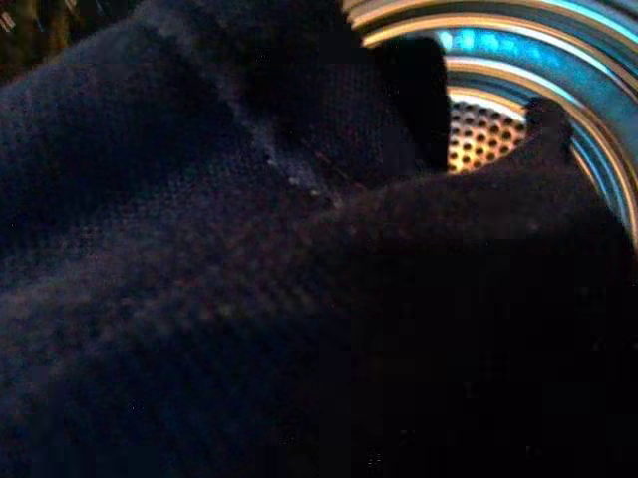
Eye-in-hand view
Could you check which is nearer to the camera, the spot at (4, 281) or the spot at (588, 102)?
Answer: spot at (4, 281)
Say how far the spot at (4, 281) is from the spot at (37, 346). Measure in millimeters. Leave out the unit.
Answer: 18
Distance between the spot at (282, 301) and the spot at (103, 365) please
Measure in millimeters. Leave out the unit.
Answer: 27
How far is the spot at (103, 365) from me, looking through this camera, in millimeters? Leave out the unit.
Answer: 56
